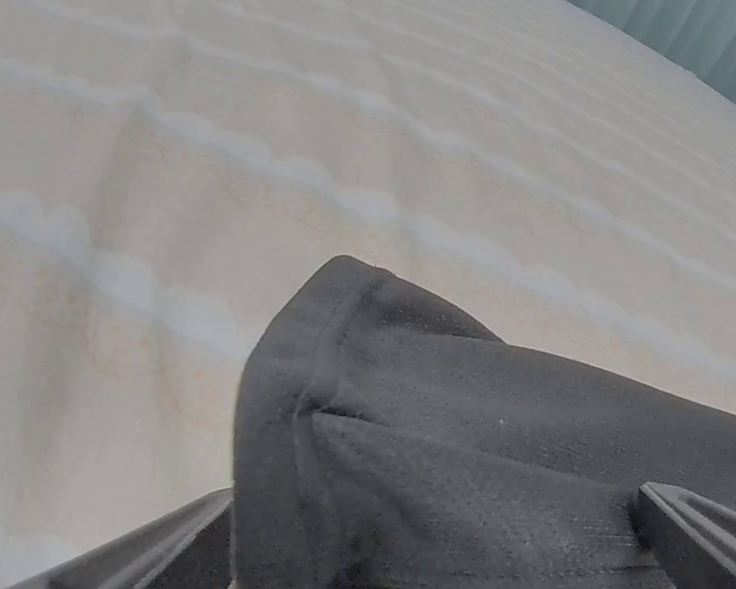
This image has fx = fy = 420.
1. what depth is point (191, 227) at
13.6 centimeters
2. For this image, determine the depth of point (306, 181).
16.4 centimeters
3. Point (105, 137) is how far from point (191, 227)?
6.6 centimeters
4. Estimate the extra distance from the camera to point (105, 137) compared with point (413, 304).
2.8 centimeters
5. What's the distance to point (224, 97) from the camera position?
18.9 centimeters
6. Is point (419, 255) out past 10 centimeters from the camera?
yes
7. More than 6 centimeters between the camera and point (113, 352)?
yes
